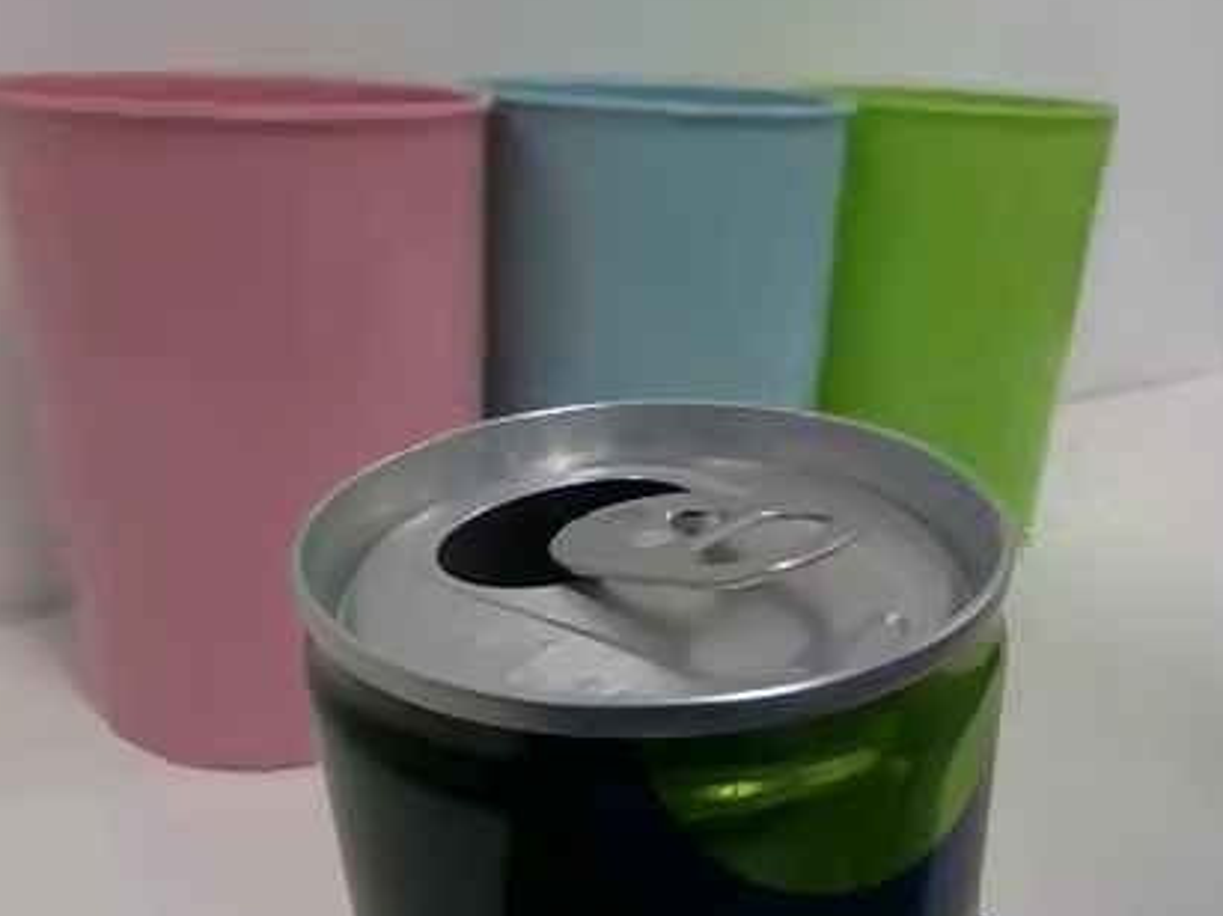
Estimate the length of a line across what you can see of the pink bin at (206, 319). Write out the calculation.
Actual span: about 26.5 cm
Edge pixels: (235, 78), (235, 765)
Span in pixels = 765 - 78 = 687 px
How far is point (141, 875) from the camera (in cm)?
35.9
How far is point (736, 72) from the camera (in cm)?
60.2
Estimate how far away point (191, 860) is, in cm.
36.8
